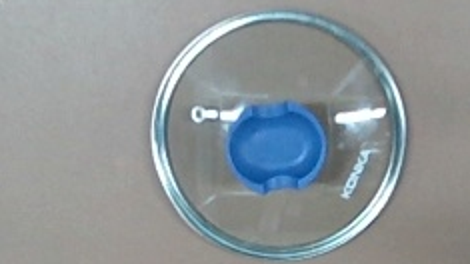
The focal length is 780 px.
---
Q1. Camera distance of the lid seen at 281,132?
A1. 0.48 m

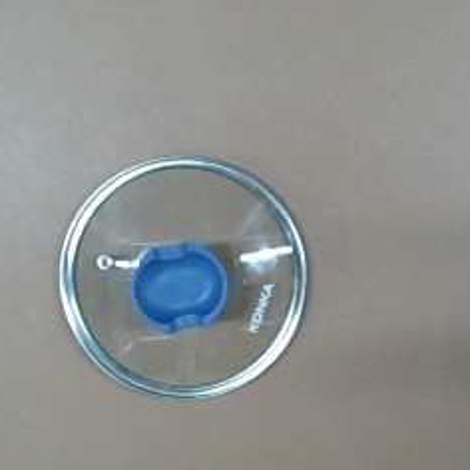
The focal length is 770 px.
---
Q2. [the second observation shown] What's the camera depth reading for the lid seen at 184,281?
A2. 0.49 m

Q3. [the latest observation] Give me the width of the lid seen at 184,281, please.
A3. 0.17 m

